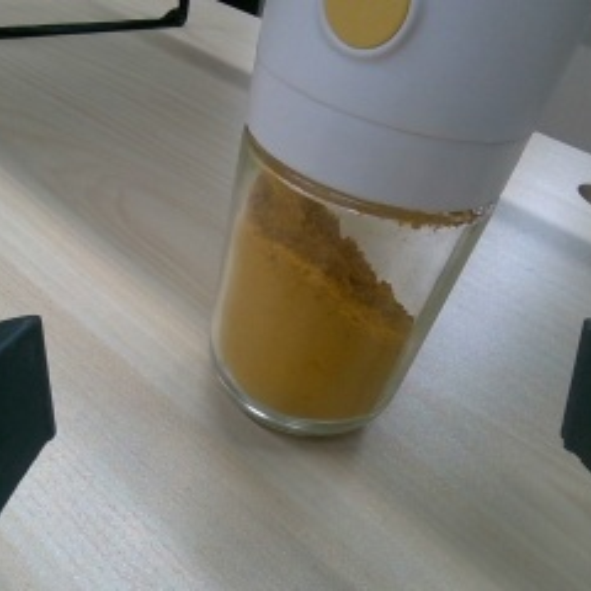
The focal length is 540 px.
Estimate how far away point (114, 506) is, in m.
0.121
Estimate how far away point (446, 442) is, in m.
0.154
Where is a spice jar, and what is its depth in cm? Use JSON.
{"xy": [402, 84], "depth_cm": 8.1}
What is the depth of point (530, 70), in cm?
8.0
